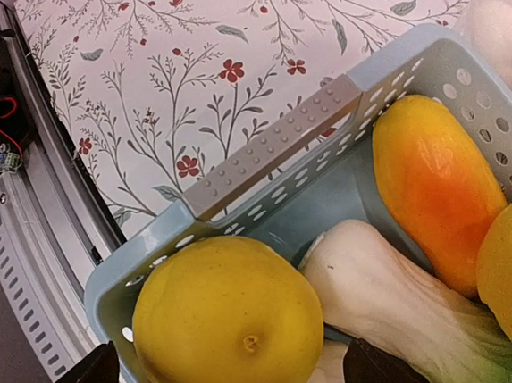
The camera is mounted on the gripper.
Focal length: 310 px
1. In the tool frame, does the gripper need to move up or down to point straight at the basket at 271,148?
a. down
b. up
b. up
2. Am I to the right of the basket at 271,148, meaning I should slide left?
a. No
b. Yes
a. No
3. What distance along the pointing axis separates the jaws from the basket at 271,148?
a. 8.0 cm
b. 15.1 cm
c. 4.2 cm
c. 4.2 cm
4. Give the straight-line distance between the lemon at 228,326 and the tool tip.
1.7 cm.
